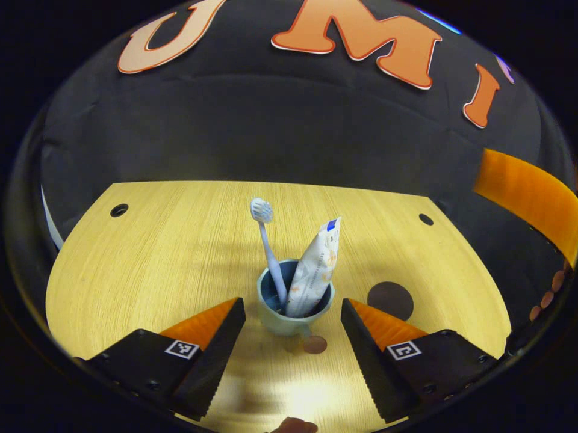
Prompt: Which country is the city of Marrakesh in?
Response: Marrakesh is in Morocco.

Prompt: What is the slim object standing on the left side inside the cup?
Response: It is a toothbrush.

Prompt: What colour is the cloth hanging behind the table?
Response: The cloth is black.

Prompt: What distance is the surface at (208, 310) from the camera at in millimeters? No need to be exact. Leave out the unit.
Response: 115

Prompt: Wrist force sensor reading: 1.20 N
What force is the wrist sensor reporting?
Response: The wrist sensor is reporting 1.20 N.

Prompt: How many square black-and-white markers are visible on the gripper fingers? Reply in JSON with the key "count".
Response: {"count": 2}

